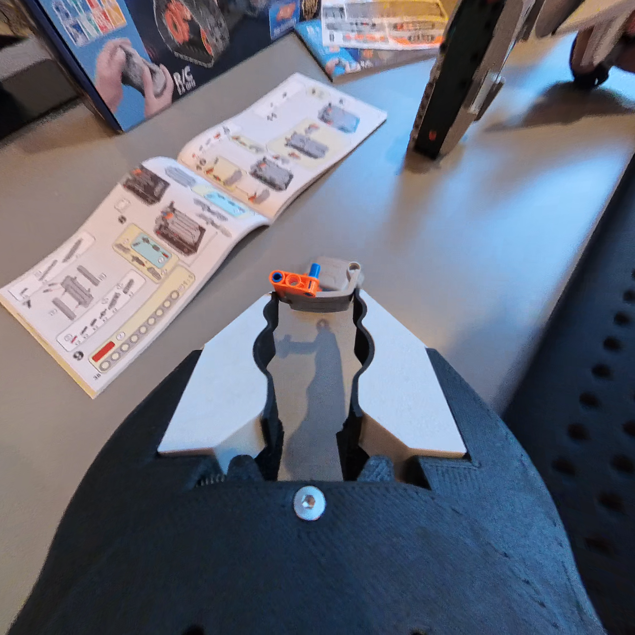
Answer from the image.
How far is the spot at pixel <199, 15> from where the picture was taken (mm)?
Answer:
Maybe 263mm.
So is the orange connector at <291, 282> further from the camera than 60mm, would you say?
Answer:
Yes.
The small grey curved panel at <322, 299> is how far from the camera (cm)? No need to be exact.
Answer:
Estimated at 13cm.
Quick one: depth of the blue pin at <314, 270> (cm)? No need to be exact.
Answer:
Close to 13cm.
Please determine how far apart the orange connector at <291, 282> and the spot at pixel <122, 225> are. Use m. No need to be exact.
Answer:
Straight line: 0.18m.
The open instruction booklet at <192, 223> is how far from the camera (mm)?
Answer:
The open instruction booklet at <192, 223> sits about 211mm away.
